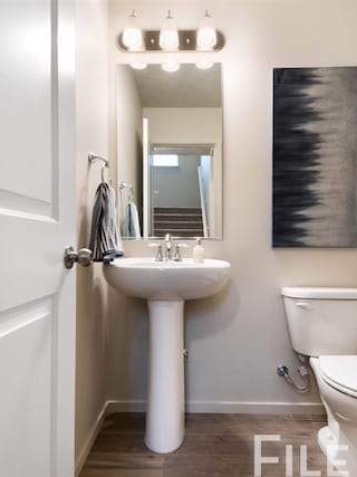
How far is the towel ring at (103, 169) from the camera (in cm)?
142.1
